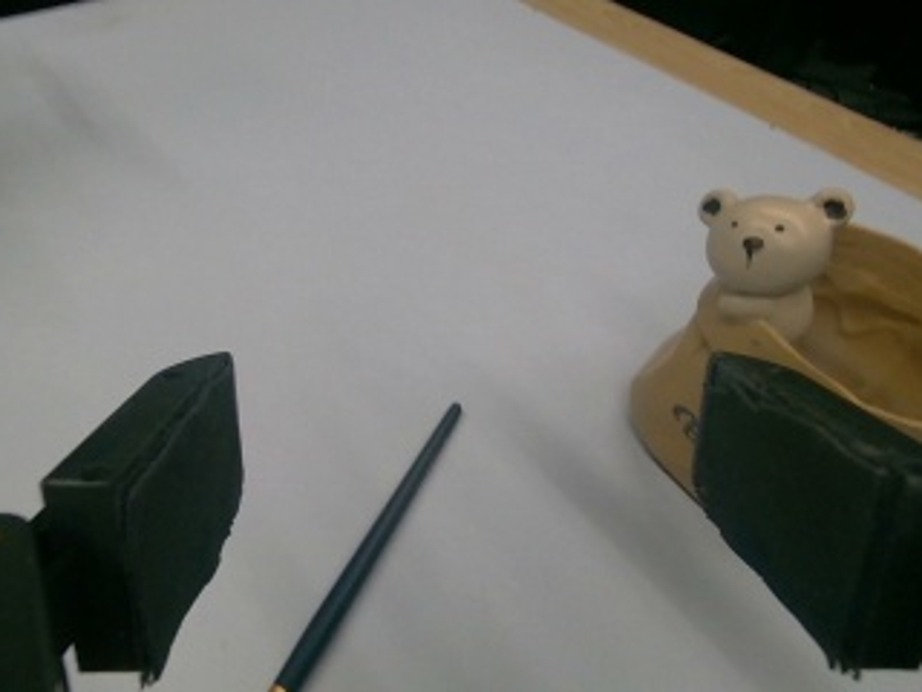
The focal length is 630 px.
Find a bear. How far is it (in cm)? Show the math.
Position in the image: (773, 232)
Edges: (774, 198), (778, 334)
Apparent size = sqrt((778 - 774)^2 + (334 - 198)^2) = 136 px
True size: about 3.4 cm
Distance = focal length * true size / apparent size = 630 * 3.4 / 136 = 15.8 cm
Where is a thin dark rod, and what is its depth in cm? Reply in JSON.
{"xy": [329, 615], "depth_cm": 18.4}
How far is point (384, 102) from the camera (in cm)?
37.5
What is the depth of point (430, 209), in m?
0.31
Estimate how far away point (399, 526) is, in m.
0.20
